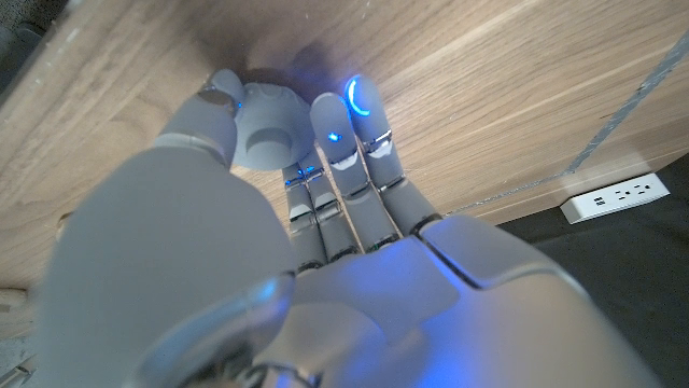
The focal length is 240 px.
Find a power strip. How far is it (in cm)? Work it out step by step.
Location: (617, 198)
Opposite edges: (610, 186), (618, 210)
Size in pixels = sqrt((618 - 610)**2 + (210 - 186)**2) = 25 px
True size ~ 4.9 cm
Distance from the camera = focal length * true size / size in pixels = 240 * 4.9 / 25 = 47.0 cm
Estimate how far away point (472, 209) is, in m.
0.445
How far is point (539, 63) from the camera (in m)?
0.165
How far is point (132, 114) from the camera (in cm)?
13.6
